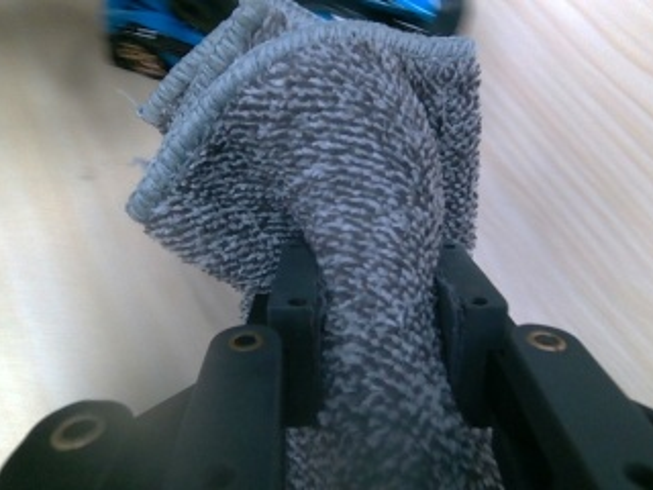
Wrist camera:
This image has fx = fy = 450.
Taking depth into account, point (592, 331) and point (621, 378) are 16 millimetres apart.
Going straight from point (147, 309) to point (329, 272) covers 112 millimetres.
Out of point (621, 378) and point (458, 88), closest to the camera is point (458, 88).
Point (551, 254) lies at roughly 157 millimetres from the camera.
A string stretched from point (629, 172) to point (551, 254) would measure 47 millimetres.
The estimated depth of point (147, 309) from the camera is 159 millimetres.
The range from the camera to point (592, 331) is 148 millimetres.
